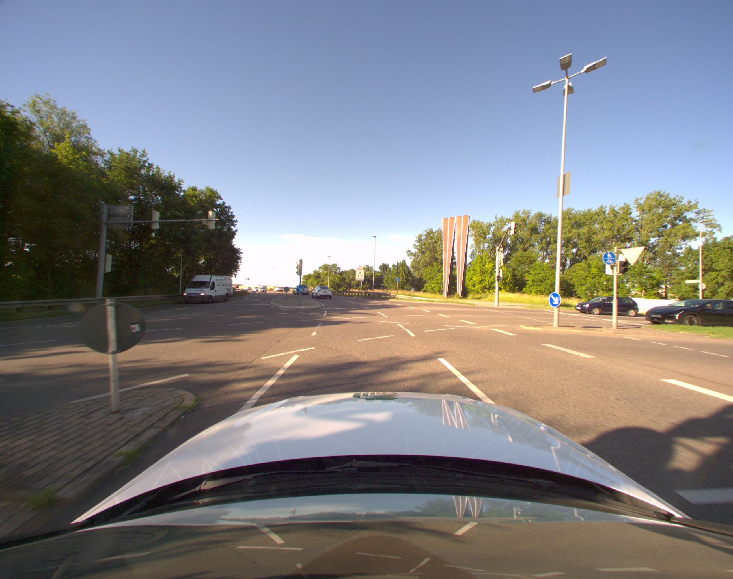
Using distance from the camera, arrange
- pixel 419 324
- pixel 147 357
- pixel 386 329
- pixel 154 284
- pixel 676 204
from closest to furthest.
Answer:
pixel 147 357, pixel 386 329, pixel 419 324, pixel 154 284, pixel 676 204

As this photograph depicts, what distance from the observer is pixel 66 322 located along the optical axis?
456 inches

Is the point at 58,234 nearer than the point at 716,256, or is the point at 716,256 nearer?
the point at 58,234

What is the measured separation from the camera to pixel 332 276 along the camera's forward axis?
72.9 m

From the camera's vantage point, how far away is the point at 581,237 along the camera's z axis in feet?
244

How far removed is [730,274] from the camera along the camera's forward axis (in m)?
43.2

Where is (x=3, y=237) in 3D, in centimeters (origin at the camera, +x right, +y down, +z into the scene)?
(-1873, -253, 1397)

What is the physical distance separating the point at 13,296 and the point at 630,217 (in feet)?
334

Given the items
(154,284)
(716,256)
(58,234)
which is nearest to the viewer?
(58,234)

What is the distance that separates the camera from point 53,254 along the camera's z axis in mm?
17628

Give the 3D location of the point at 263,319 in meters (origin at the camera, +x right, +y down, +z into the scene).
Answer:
(-5.10, 1.47, 12.96)

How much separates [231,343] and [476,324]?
31.6 ft

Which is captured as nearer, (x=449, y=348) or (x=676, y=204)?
(x=449, y=348)

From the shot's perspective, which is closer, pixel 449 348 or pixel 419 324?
pixel 449 348

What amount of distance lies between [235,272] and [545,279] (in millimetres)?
64144

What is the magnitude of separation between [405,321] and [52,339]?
39.2 feet

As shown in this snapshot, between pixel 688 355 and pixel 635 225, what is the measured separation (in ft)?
249

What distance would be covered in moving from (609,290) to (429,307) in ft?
180

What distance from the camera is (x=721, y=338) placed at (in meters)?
9.71

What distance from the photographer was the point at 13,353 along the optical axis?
240 inches

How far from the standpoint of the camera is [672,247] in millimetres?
64408

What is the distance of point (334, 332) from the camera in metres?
9.75

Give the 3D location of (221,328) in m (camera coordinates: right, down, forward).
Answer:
(-5.53, 1.47, 10.13)
